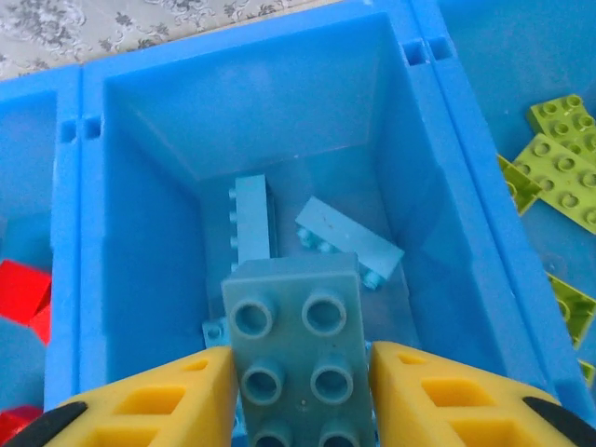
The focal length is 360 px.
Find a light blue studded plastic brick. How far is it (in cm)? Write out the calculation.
Location: (292, 309)
Edge pixels: (234, 361), (364, 348)
Size in pixels = √((364 - 234)² + (361 - 348)²) = 131 px
Real size ≈ 3.1 cm
Distance from the camera = focal length · real size / size in pixels = 360 · 3.1 / 131 = 8.5 cm
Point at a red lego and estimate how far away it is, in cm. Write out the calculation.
Location: (25, 288)
Edge pixels: (25, 266), (25, 324)
Size in pixels = 324 - 266 = 58 px
Real size ≈ 3.6 cm
Distance from the camera = focal length · real size / size in pixels = 360 · 3.6 / 58 = 22.3 cm
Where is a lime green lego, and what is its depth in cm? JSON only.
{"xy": [565, 177], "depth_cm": 22.0}
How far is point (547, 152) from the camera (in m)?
0.223
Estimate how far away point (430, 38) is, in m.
0.152
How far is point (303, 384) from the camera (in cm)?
8.6
